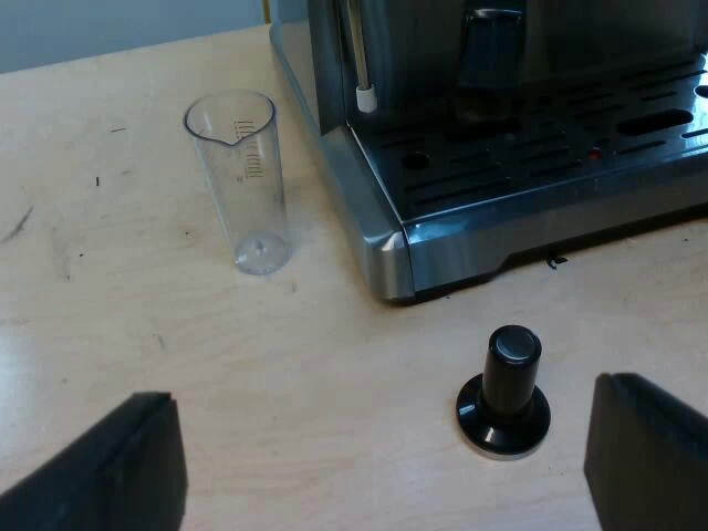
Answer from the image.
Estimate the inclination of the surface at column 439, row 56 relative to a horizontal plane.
approx. 86°
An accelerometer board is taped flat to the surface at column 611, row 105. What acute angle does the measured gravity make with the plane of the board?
approx. 90°
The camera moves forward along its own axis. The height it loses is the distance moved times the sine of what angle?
approx. 46°
